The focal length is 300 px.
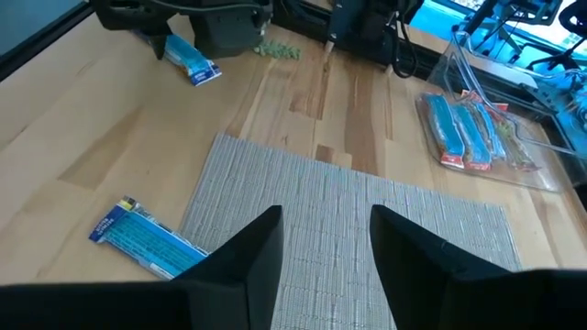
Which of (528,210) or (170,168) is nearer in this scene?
(170,168)

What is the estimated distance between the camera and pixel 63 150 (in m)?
0.264

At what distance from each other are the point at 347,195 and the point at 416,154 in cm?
13.6

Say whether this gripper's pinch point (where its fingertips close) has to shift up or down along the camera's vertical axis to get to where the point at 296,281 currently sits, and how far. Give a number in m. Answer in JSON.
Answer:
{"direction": "down", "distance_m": 0.081}

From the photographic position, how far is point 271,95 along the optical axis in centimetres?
38.2

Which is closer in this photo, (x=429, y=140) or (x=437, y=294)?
(x=437, y=294)

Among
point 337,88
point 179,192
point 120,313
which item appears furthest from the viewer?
point 337,88

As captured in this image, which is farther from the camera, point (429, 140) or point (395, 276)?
point (429, 140)

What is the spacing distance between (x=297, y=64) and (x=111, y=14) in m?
0.245

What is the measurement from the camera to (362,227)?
12.02 inches

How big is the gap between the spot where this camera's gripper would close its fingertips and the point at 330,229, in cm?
19.1

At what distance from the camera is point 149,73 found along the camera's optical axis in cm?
34.6

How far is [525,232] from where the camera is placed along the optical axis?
36.8 centimetres

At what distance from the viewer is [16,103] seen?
0.278m

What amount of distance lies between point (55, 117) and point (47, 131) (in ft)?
0.057

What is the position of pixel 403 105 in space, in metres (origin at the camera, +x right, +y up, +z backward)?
(0.158, 0.091, -0.452)

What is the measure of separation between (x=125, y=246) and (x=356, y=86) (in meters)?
0.359

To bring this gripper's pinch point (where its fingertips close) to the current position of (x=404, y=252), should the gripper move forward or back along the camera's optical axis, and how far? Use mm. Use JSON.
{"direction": "back", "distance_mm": 34}

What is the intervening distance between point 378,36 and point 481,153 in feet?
0.789

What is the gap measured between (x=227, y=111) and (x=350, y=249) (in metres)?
0.205

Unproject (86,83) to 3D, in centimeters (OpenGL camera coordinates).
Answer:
(-22.6, 8.7, -31.3)

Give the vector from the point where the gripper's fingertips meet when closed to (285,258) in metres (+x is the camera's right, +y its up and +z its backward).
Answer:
(-0.023, -0.063, -0.155)

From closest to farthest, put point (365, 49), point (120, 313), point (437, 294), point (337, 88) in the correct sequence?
point (120, 313) < point (437, 294) < point (337, 88) < point (365, 49)

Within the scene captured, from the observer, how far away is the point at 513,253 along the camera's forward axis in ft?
1.123

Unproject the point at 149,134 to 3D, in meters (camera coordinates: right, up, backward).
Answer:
(-0.150, 0.032, -0.298)

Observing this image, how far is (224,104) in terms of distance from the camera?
35.0cm

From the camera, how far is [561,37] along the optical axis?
9.056ft
